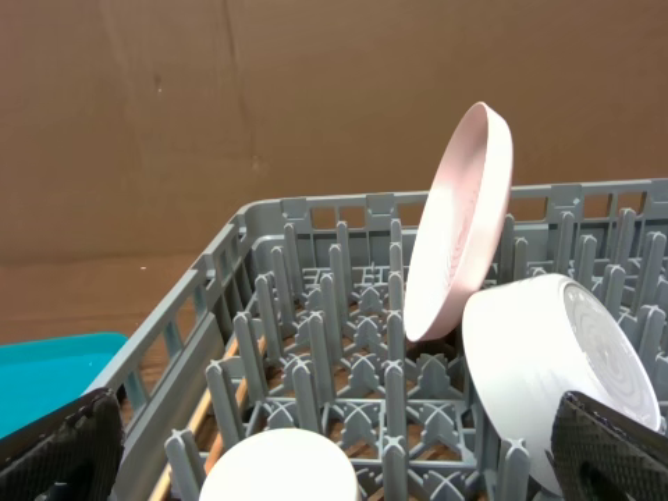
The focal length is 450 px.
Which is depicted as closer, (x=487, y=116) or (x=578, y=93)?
(x=487, y=116)

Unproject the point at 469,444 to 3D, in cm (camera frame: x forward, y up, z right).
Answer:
(28.8, -12.4, 8.7)

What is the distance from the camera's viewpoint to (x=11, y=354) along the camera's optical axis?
444mm

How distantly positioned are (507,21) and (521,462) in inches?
18.94

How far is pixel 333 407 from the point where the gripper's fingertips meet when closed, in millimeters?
246

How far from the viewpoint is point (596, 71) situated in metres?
0.517

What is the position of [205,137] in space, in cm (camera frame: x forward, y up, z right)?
(57.7, 14.5, -16.4)

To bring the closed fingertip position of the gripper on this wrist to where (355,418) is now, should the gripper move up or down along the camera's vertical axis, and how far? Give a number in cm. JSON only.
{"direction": "down", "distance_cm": 8.0}

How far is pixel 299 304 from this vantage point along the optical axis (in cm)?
49.0

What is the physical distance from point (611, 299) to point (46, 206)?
2.258 feet

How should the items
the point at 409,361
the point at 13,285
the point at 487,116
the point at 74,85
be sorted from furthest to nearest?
the point at 13,285, the point at 74,85, the point at 409,361, the point at 487,116

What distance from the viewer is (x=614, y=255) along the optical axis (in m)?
0.446

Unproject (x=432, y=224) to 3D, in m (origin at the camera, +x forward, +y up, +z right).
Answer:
(0.413, 0.024, 0.090)

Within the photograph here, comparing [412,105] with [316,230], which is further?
[412,105]

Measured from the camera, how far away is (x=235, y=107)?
0.559m

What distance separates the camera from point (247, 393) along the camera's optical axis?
13.27 inches

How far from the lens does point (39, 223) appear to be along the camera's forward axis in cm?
64.6

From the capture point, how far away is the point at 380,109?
55.0 cm

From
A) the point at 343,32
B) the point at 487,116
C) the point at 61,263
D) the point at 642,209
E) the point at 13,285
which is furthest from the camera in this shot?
the point at 61,263

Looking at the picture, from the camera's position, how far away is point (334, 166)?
585 millimetres

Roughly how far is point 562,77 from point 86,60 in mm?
568

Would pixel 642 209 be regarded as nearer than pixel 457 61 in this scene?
Yes

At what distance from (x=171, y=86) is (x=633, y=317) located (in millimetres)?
550

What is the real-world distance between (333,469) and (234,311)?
0.931 ft

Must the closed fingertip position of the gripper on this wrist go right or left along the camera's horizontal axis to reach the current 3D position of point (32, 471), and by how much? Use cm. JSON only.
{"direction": "left", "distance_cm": 4.6}

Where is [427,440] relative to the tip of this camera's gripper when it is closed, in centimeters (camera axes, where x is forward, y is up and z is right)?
(19.6, -8.8, 6.1)

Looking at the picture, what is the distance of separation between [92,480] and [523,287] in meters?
0.218
